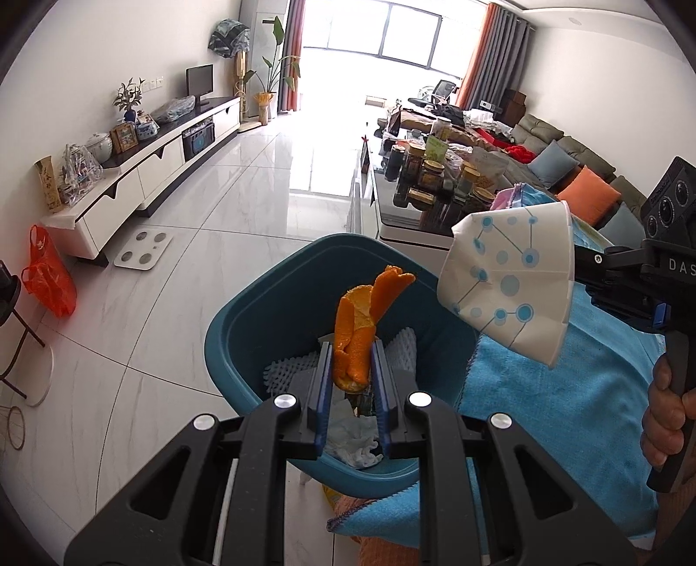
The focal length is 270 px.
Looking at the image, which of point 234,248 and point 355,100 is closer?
point 234,248

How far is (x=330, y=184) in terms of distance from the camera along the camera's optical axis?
1764 millimetres

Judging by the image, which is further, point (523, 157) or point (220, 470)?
point (523, 157)

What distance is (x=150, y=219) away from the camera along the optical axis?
1215 millimetres

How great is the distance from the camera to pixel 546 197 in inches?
13.66

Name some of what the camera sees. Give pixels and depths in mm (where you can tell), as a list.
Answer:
- floor scale [144,252]: 1037 mm
- sofa [588,154]
- orange peel [363,327]: 131 mm
- orange bag [47,278]
- white TV cabinet [130,173]
- teal trash bin [244,348]: 212 mm

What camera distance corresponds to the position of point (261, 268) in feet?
3.689

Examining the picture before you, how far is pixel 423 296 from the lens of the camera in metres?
0.263

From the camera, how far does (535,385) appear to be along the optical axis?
12.2cm

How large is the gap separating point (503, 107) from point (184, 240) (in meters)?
3.706

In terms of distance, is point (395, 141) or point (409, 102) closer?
point (395, 141)

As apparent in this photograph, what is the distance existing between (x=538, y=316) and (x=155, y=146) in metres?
1.771

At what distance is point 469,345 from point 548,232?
5.79 inches

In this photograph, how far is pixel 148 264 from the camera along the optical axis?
993 mm

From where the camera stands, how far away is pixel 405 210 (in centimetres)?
87.0

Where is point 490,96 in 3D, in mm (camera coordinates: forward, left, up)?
(2550, -1842, 2426)

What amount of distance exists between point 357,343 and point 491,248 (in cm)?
8.2

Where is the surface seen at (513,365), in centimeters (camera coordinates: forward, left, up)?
(13.6, -9.9, -5.2)
